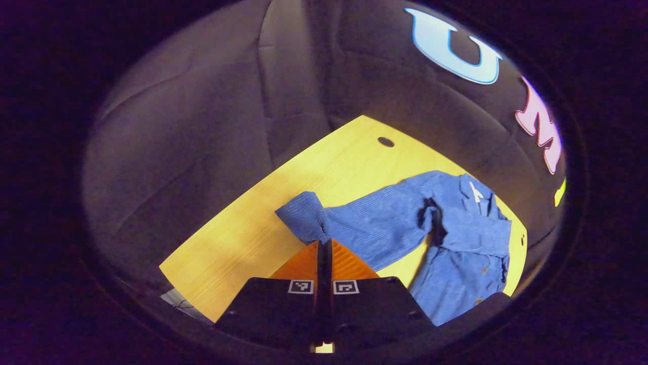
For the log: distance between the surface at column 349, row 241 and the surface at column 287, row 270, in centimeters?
14.1 centimeters
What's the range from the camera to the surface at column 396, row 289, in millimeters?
61 millimeters
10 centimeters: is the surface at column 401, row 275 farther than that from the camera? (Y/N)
Y
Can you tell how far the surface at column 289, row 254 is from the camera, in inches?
8.1 inches
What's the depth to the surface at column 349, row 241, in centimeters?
21.8 centimeters
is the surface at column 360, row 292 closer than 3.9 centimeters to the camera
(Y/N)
N
